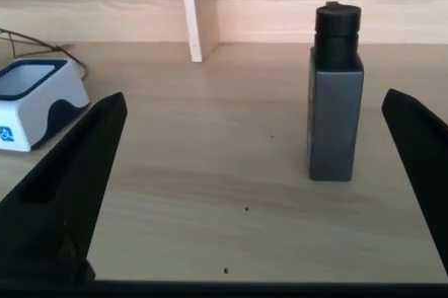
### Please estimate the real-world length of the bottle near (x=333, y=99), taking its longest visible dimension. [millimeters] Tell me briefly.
Roughly 142mm at its longest.

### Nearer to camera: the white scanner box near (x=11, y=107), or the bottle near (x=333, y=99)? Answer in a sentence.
The bottle is closer.

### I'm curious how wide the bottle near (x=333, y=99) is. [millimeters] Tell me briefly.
37mm

